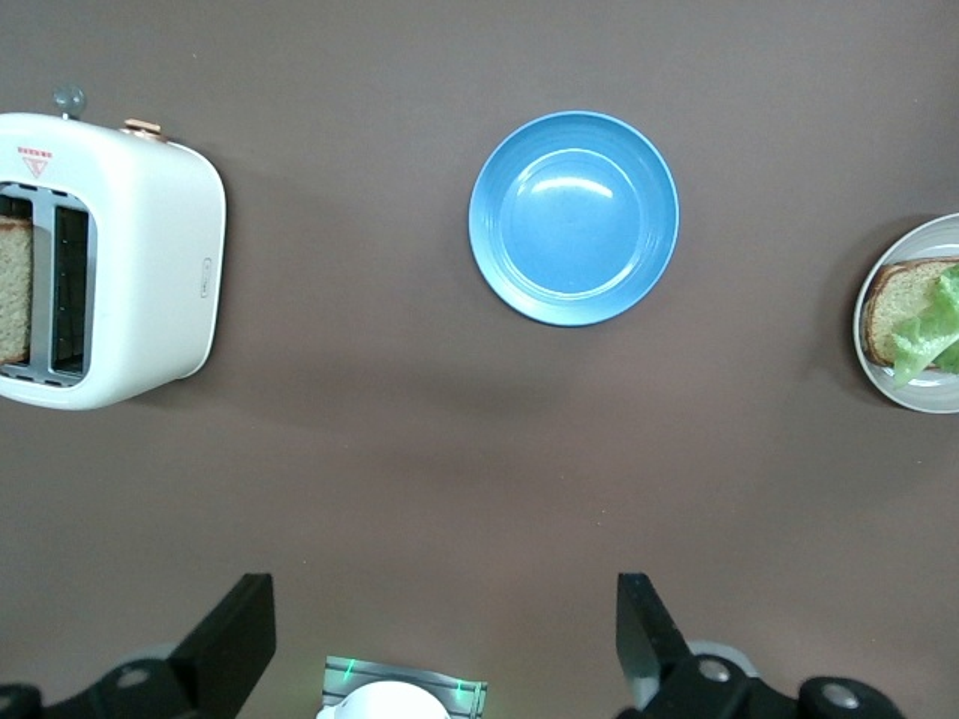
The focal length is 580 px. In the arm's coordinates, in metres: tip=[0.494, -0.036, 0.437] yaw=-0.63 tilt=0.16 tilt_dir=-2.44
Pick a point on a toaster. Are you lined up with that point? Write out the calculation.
Toaster: pixel (125, 205)
Where the gripper would land: (491, 319)
Error right in the image ≈ -0.268 m
Error up in the image ≈ 0.115 m
Image right, in the arm's axes = (cos(yaw), sin(yaw)) = (cos(-0.63), sin(-0.63)) = (0.808, -0.589)
Image up, in the arm's axes = (-sin(yaw), cos(yaw)) = (0.589, 0.808)
Move = error right × image right + error up × image up = -0.268 × (0.808, -0.589) + 0.115 × (0.589, 0.808) = (-0.149, 0.251) m
Target = tip + move = (0.494, -0.036) + (-0.149, 0.251) = (0.345, 0.215) m
Distance to move = √((-0.149)² + 0.251²) = 0.292 m
Lined up (within 0.02 m)? 0.292 ≥ 0.02, so no
